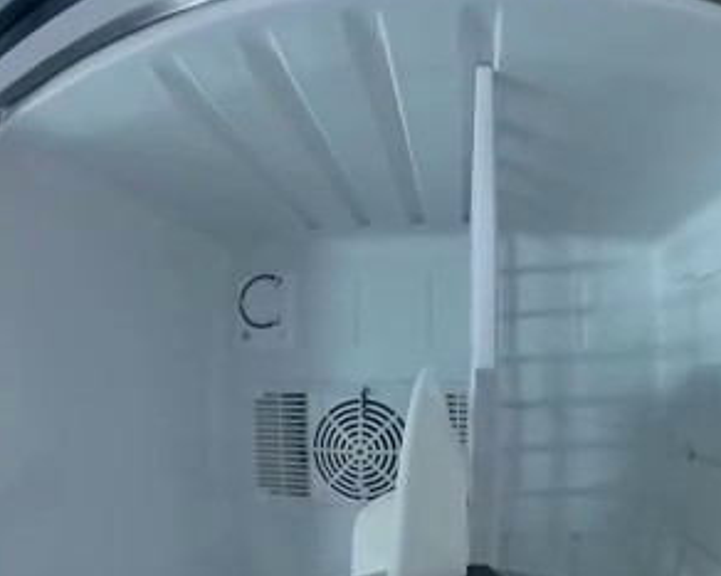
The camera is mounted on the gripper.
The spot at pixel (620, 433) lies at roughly 0.226m from the camera.
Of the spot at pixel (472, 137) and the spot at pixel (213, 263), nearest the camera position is the spot at pixel (472, 137).
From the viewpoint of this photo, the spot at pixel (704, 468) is 0.161m away.
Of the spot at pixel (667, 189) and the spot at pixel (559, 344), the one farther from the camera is the spot at pixel (559, 344).
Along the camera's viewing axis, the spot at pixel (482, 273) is 0.120m out.
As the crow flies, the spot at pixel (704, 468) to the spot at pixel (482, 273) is 0.221m.
